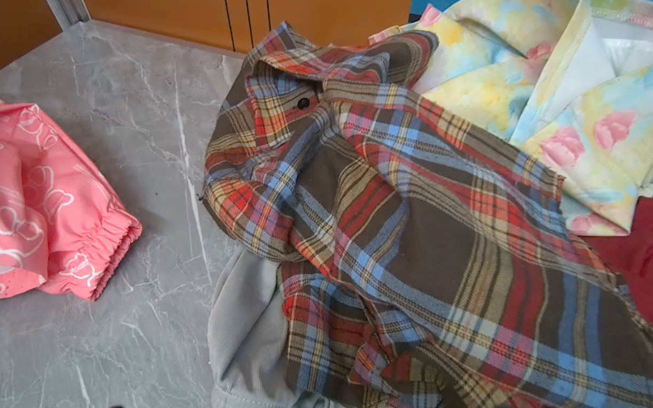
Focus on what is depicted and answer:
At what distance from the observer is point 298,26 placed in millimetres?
540

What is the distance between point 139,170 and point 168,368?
0.224 metres

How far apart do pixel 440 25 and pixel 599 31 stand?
0.502 ft

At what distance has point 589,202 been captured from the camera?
0.995 feet

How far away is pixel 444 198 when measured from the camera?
0.683 feet

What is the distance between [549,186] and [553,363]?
13.7cm

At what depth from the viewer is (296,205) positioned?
0.276 metres

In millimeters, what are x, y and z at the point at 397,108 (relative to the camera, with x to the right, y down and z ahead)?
(50, -63, 261)

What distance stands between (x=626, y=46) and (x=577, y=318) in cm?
28.1

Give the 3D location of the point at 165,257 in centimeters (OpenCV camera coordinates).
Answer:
(-15.4, 4.8, 33.4)

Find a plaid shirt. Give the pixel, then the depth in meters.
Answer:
(407, 217), 0.208 meters

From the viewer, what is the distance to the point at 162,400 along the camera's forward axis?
0.845 feet

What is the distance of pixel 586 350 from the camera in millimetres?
182

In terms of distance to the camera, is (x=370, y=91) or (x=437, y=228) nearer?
(x=437, y=228)

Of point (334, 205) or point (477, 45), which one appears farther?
point (477, 45)

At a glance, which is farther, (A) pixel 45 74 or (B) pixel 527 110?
(A) pixel 45 74

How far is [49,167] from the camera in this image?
333 mm

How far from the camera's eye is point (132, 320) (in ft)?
0.969
